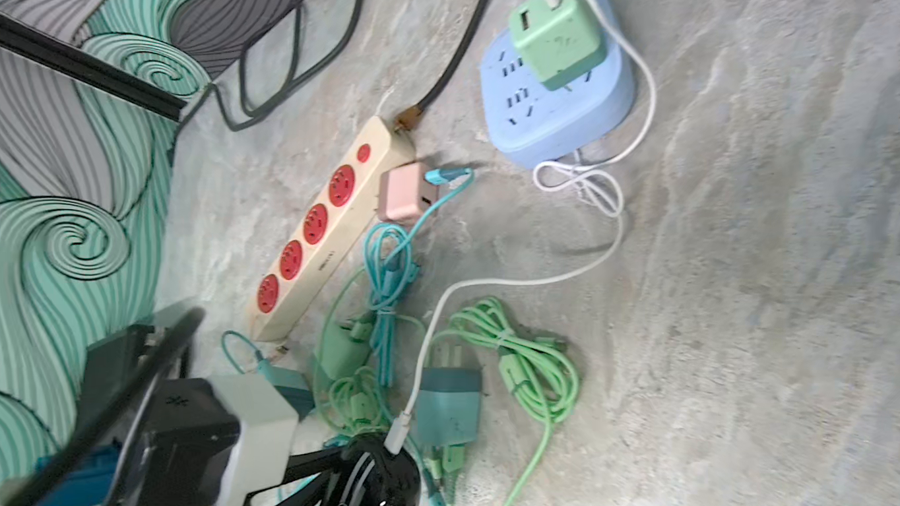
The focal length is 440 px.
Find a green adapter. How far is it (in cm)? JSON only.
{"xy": [559, 39], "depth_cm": 25.4}
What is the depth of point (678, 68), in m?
0.28
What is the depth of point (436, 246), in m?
0.37
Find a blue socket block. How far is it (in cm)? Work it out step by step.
Pixel: (541, 121)
Edge pixels: (483, 99), (633, 99)
Size in the image = 633 - 483 = 150 px
Real size ~ 10.4 cm
Depth = focal length * real size / size in the image = 440 * 10.4 / 150 = 30.5 cm
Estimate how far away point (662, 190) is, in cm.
27.1
